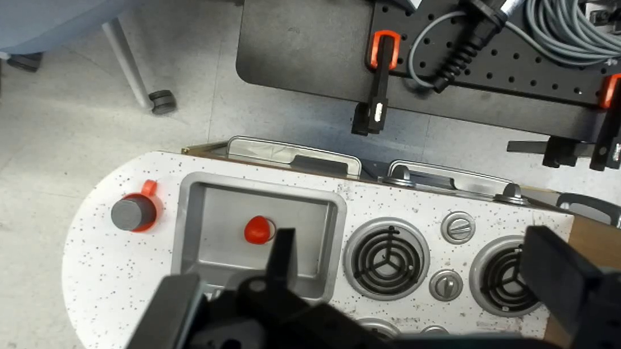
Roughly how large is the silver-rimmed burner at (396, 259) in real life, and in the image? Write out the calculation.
Actual size ≈ 13.4 cm
Edge pixels: (344, 259), (429, 259)
Size in the image = 429 - 344 = 85 px
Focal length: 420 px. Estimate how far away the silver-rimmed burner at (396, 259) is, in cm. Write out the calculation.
Distance from the camera = focal length * actual size / size in the image = 420 * 13.4 / 85 = 66.2 cm
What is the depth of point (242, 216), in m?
0.707
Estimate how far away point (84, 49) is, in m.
1.107
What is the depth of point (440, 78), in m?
0.554
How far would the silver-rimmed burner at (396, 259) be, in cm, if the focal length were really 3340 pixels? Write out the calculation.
Distance from the camera = focal length * actual size / size in the image = 3340 * 13.4 / 85 = 526.5 cm
